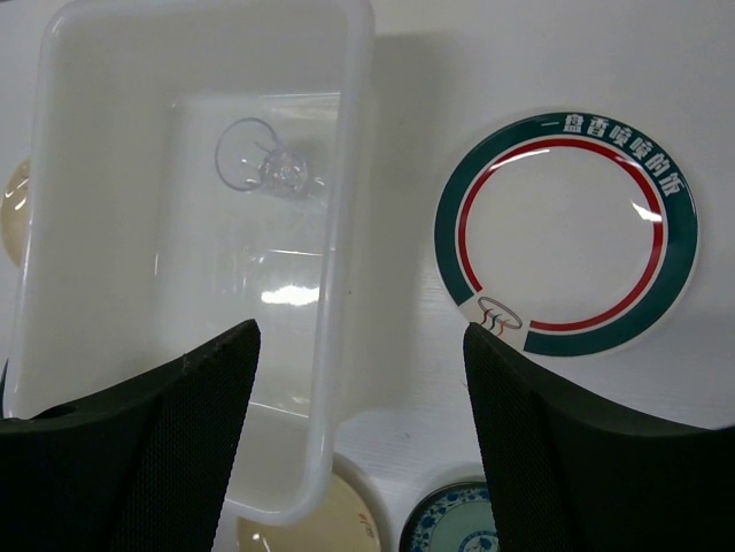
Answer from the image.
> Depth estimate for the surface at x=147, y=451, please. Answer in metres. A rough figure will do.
Its depth is about 0.08 metres.
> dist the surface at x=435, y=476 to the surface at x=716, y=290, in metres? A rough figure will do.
Looks like 0.27 metres.
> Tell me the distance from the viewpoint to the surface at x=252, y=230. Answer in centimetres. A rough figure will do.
I'd estimate 46 centimetres.
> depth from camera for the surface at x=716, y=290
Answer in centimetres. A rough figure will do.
About 34 centimetres.
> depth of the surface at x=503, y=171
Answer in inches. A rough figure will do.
About 15 inches from the camera.
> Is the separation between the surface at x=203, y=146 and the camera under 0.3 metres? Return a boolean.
false
